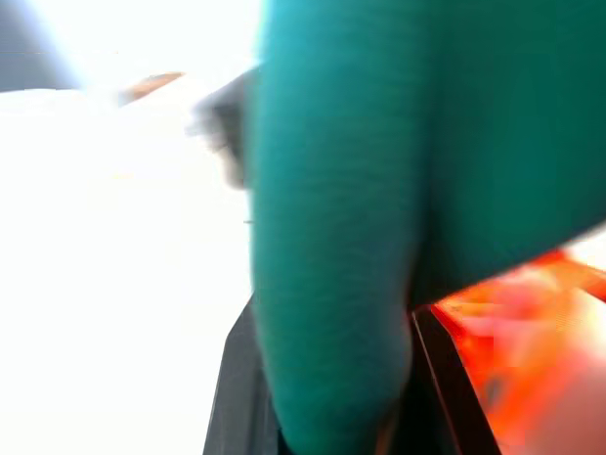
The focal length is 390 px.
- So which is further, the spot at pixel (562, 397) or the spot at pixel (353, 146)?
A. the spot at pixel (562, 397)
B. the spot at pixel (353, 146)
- A.
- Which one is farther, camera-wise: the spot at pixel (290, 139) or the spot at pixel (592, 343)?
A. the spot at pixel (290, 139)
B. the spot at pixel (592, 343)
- B.
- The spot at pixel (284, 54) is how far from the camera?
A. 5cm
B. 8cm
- A.
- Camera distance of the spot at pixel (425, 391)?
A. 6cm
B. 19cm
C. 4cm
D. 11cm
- A.
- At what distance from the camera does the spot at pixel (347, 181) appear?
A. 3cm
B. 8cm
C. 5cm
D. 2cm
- C.
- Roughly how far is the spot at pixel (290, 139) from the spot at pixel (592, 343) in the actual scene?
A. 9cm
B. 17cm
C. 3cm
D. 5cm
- B.
